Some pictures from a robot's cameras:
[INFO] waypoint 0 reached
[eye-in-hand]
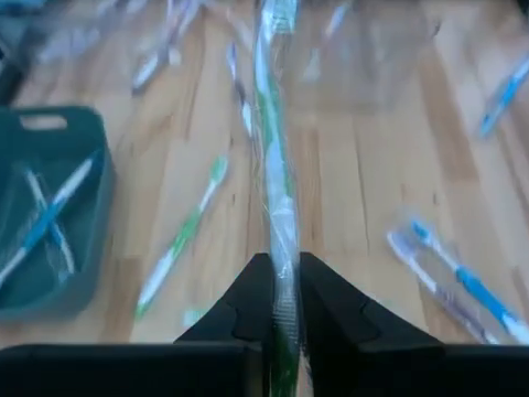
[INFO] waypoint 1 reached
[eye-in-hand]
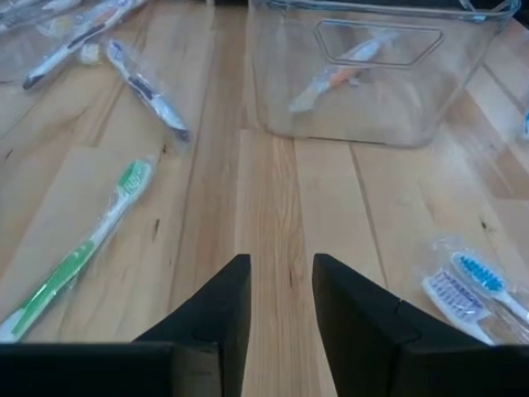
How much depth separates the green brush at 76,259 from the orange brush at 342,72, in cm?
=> The orange brush at 342,72 is farther from the camera than the green brush at 76,259 by 4 cm.
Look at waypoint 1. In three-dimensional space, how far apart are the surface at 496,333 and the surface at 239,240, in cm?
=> Straight-line distance, the surface at 496,333 to the surface at 239,240: 15 cm.
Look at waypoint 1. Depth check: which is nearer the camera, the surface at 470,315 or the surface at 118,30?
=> Of the surface at 118,30 and the surface at 470,315, the one nearer the lens is the surface at 470,315.
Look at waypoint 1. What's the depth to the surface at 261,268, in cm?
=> The surface at 261,268 is at a depth of 21 cm.
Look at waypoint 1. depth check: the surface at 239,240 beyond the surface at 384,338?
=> Yes
